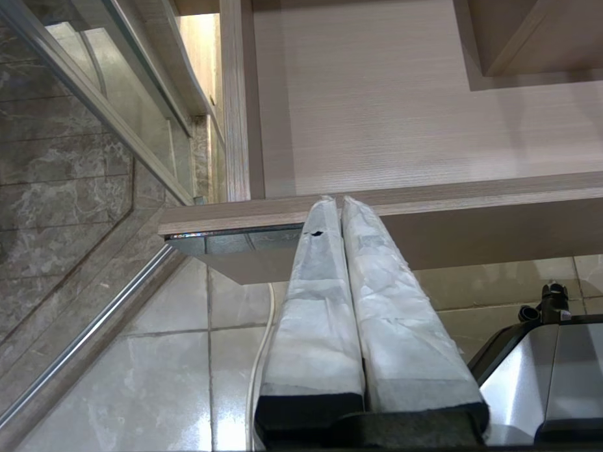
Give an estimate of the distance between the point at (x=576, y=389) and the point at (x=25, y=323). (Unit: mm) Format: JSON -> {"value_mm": 646}
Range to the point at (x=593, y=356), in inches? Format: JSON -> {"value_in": 15}
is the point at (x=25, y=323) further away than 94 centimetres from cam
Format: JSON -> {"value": false}
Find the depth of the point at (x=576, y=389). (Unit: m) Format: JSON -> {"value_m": 0.38}
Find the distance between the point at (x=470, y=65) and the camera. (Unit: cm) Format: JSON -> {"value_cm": 43}
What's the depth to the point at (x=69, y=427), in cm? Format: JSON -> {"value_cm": 53}
